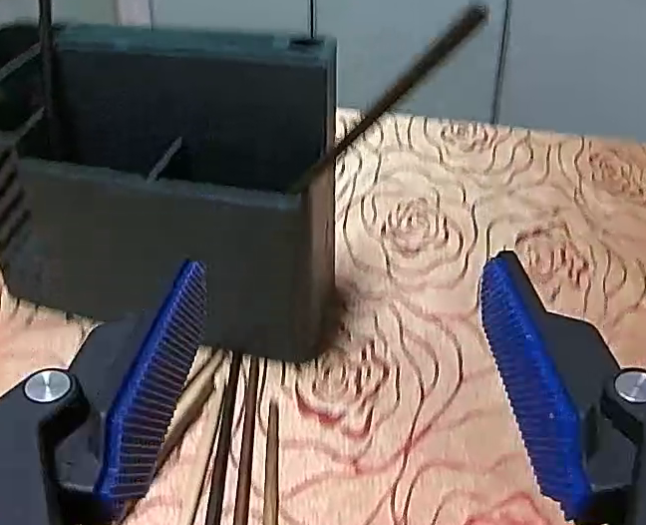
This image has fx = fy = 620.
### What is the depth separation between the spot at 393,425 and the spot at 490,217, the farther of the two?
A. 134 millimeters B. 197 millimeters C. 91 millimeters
A.

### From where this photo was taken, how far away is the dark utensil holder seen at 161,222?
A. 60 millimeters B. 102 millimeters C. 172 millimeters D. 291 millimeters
D.

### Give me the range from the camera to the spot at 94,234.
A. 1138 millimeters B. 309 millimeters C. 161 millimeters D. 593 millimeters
B.

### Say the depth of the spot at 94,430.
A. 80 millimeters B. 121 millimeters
A.

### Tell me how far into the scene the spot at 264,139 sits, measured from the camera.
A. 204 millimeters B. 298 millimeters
B.

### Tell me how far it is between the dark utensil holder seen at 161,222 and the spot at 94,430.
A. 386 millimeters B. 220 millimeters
B.

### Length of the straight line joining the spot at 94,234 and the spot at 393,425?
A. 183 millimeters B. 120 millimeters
A.

